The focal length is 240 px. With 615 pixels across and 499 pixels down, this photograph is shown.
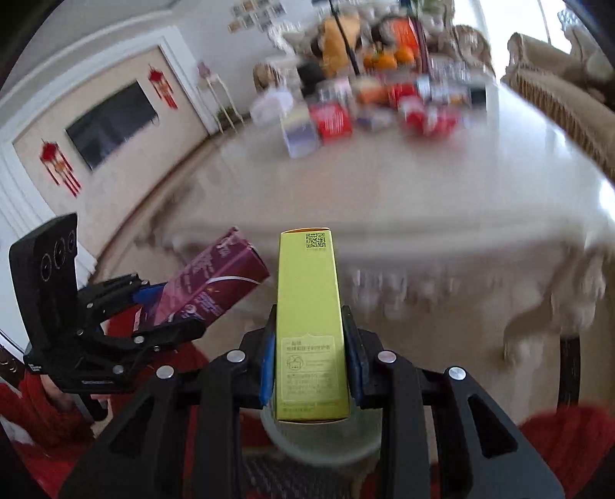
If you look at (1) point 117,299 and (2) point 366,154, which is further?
(2) point 366,154

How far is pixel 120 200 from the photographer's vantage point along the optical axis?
2134 millimetres

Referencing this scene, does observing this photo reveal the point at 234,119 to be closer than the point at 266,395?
No

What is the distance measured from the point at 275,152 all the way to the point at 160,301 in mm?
306

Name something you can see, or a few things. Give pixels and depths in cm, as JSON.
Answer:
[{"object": "counter", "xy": [423, 184], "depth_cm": 19.3}, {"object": "yellow-green box", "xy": [309, 326], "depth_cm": 9.1}]

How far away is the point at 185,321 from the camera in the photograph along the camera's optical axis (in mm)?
130

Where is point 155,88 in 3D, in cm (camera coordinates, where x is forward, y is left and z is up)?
(212.5, 215.0, 227.1)

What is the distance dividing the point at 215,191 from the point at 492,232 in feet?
1.211

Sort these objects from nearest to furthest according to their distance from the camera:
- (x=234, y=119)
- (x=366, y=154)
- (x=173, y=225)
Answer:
(x=366, y=154), (x=173, y=225), (x=234, y=119)

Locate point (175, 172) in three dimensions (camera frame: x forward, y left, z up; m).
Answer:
(2.789, 1.917, 1.136)

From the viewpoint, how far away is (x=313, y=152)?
1.029 feet

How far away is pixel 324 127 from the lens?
303 mm

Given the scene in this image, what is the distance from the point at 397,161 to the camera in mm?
232

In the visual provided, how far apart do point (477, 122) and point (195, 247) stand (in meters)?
0.453

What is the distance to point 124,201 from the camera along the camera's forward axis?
218.1cm

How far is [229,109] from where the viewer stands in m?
3.009

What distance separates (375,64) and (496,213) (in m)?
0.645

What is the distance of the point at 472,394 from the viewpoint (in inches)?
2.01
